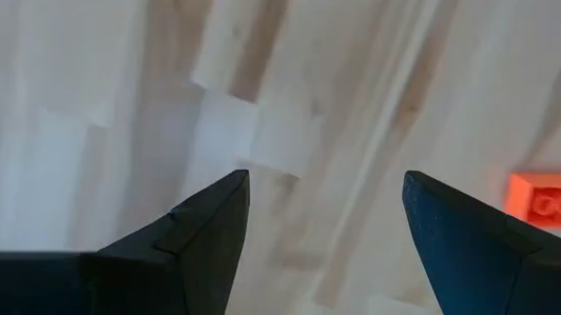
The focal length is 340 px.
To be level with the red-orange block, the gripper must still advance 10.0cm.
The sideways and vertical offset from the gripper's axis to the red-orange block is 16.2cm to the right and 6.7cm down.
